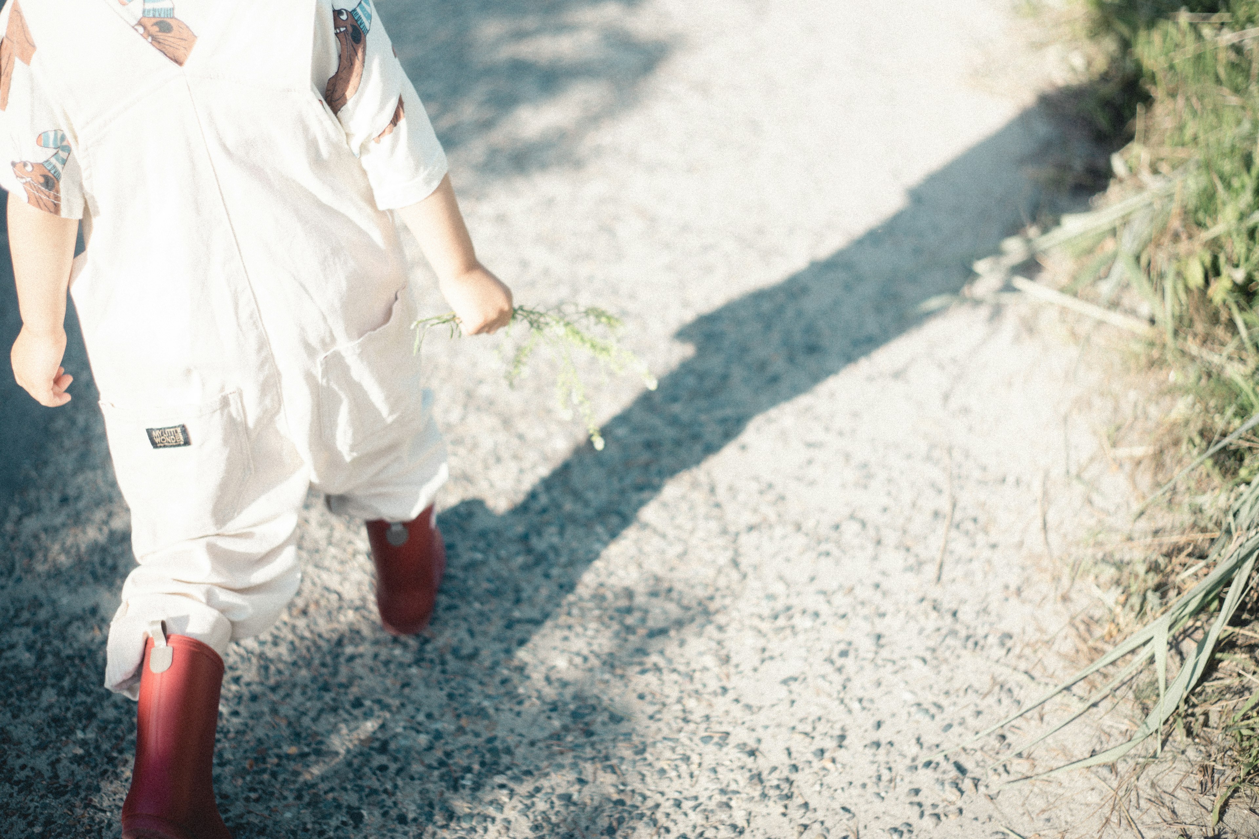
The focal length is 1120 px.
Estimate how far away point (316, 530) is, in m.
1.280
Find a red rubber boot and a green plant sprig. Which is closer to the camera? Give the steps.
Red rubber boot: at (407, 570), depth ≈ 114.6 cm
Green plant sprig: at (563, 343), depth ≈ 101.6 cm
Depths: 101.6 < 114.6
Answer: green plant sprig
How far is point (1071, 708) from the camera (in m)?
1.126
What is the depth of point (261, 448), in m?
0.930
